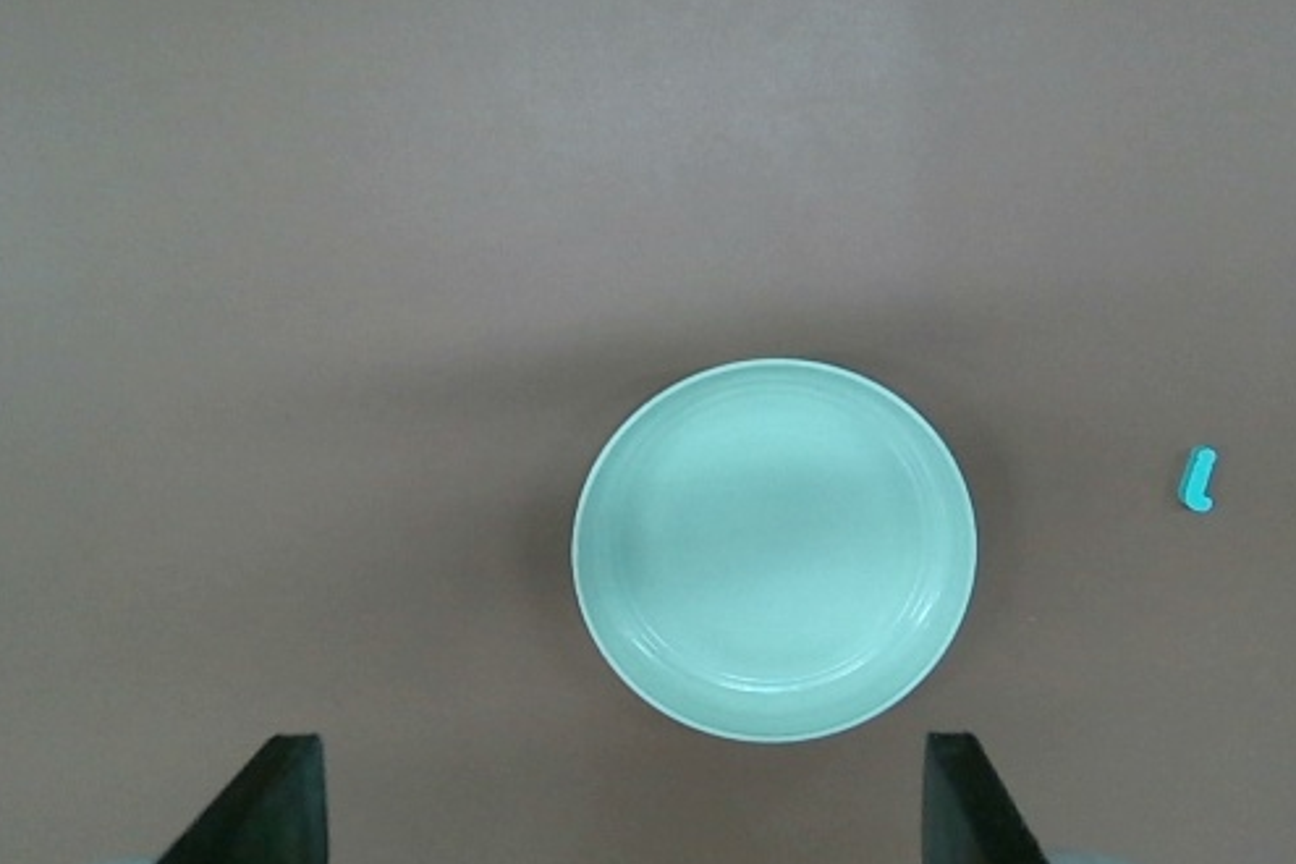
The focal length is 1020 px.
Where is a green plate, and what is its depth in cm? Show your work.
Pixel: (773, 532)
Edge pixels: (574, 549), (975, 549)
Size in pixels = 975 − 574 = 401 px
Real size ≈ 19.6 cm
Depth = focal length × real size / size in pixels = 1020 × 19.6 / 401 = 49.9 cm
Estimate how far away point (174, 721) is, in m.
0.540
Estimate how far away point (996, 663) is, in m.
0.532
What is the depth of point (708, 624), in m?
0.522
